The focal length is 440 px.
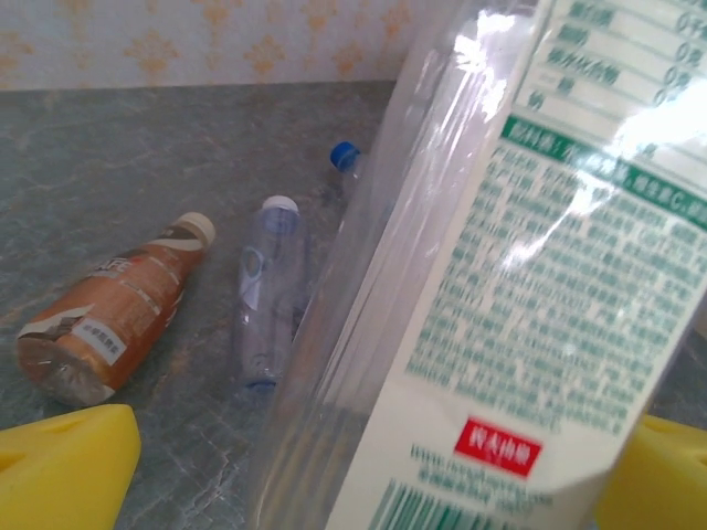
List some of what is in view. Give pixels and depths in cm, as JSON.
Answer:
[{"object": "white-labelled bottle", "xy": [519, 276], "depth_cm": 6.3}]

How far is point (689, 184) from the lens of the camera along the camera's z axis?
0.204ft

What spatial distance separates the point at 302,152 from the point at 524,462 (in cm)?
48.7

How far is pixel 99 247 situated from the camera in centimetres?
34.0

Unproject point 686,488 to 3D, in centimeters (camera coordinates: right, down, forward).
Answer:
(5.0, 3.3, 6.4)

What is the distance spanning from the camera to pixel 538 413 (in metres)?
0.063

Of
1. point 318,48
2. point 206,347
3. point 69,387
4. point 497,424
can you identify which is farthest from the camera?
point 318,48

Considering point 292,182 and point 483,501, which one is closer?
point 483,501

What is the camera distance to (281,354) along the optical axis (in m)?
0.271

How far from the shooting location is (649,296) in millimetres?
63

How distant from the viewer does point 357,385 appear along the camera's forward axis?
67 mm

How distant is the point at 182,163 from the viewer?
43.4 centimetres

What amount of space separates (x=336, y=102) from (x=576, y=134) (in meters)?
0.606

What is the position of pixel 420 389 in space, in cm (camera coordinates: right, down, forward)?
(1.1, 1.8, 6.4)

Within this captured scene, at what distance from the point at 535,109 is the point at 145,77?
543mm

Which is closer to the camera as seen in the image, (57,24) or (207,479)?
(207,479)

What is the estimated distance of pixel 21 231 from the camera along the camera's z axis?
12.85 inches

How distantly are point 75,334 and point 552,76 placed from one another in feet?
0.804
